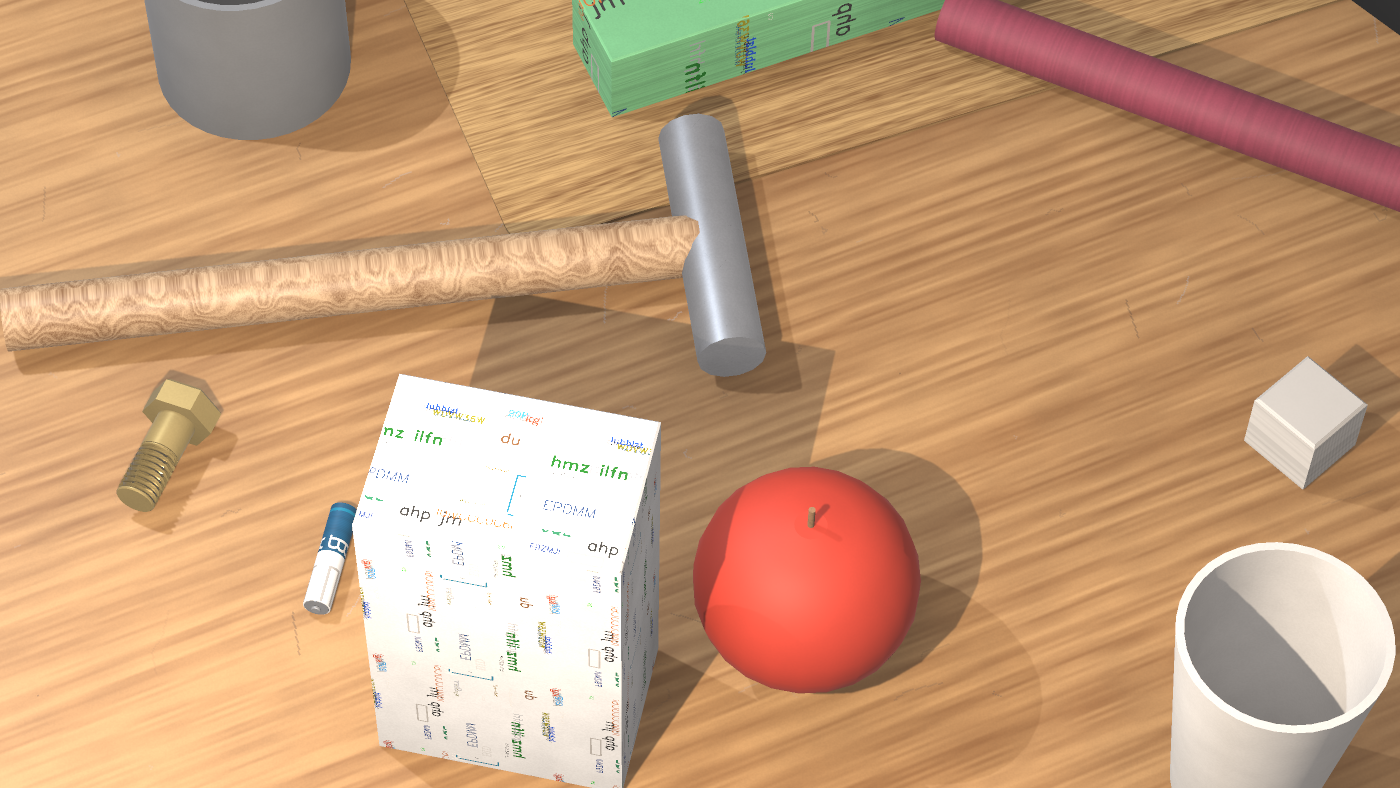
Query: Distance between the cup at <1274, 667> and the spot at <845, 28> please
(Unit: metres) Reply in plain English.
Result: The estimated distance from the spot at <845, 28> to the cup at <1274, 667> is 0.35 metres.
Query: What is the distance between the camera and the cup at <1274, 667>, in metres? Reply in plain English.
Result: The distance between the lens and the cup at <1274, 667> is 1.28 metres.
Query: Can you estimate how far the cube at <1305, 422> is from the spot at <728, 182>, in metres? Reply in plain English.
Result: The estimated distance from the cube at <1305, 422> to the spot at <728, 182> is 0.25 metres.
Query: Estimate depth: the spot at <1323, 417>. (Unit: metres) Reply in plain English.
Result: The camera depth at the spot at <1323, 417> is 1.35 metres.
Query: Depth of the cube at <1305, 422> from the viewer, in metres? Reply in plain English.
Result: The depth of the cube at <1305, 422> is 1.35 metres.
